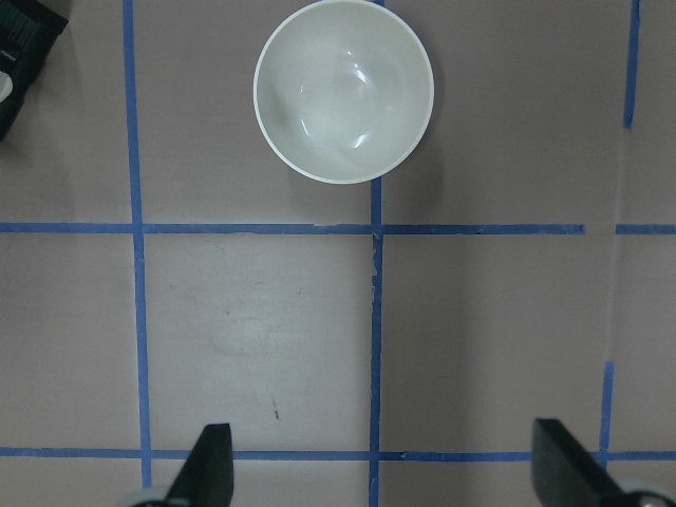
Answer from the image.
The surface at x=471, y=246 lies at roughly 49.0 cm from the camera.
Measured in 3D, the distance from the surface at x=17, y=106 to the surface at x=149, y=182 is 13.9 cm.
In the real scene, the surface at x=378, y=16 and the surface at x=249, y=268 are separated by 26.0 cm, point to point.
The real-world distance between the surface at x=395, y=386 and the surface at x=471, y=246 is approximately 16.3 cm.
